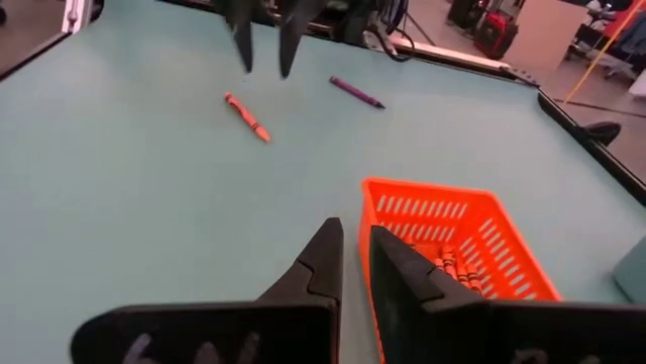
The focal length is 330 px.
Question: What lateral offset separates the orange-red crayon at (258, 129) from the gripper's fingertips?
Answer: 3.2 in to the left.

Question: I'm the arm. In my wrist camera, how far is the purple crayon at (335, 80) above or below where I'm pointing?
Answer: 1.2 in up.

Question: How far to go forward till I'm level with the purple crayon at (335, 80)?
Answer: About 14.8 in.

